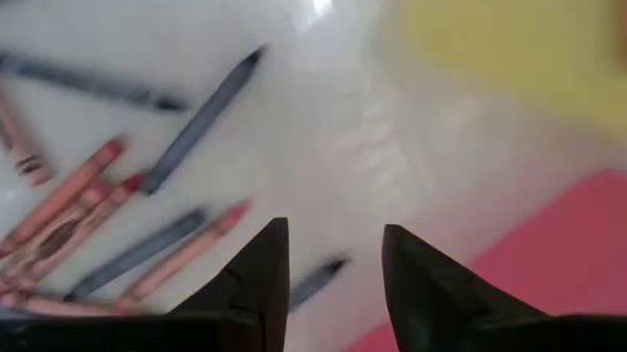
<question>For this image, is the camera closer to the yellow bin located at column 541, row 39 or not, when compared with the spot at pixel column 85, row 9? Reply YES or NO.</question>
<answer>NO</answer>
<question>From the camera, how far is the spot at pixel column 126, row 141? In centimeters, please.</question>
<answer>around 17.9 centimeters</answer>
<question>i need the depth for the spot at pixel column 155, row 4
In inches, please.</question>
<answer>around 6.5 inches</answer>
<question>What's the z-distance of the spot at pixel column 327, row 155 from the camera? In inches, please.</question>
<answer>around 7.6 inches</answer>
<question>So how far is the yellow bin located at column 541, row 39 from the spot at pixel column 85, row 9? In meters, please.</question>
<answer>around 0.209 meters</answer>
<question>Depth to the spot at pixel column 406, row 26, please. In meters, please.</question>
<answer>around 0.181 meters</answer>
